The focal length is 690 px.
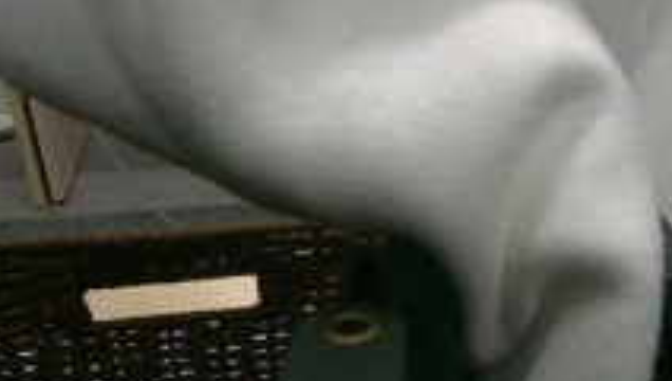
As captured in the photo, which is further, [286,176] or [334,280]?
[334,280]

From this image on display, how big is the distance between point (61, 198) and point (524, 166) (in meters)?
1.94

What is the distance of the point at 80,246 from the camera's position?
0.34 m

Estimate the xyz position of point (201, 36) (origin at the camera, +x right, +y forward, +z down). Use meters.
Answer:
(-0.013, 0.073, -0.016)

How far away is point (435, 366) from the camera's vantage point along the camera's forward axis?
78mm

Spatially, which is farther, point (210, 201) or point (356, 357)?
point (210, 201)

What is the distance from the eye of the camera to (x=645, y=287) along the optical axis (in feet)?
0.23

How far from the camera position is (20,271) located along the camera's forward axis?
339 millimetres

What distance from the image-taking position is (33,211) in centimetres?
182.6

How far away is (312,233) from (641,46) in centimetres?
25.2

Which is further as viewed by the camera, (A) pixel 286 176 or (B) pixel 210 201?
(B) pixel 210 201

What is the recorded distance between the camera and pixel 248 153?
75 mm

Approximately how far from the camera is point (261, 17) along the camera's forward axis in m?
0.07

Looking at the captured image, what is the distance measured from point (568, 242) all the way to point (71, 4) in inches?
2.29

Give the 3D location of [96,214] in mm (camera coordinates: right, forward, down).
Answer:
(-578, 1825, 57)

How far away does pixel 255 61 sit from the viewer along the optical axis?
74 mm

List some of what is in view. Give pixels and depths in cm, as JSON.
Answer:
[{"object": "cloth", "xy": [451, 61], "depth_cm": 7.2}]

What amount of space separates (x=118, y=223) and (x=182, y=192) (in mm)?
191
